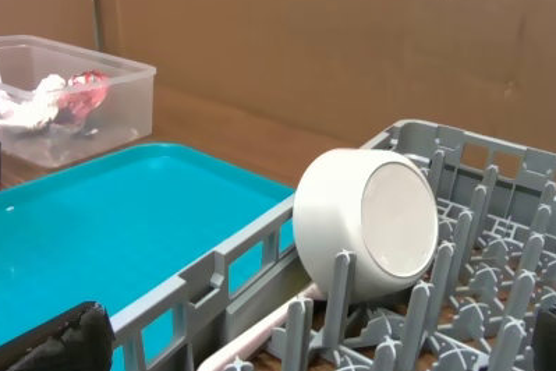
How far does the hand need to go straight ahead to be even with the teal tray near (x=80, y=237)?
Roughly 28.0 centimetres
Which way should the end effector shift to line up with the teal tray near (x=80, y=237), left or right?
Left
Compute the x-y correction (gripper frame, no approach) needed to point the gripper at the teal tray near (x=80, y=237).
22.9 centimetres to the left; 17.0 centimetres down
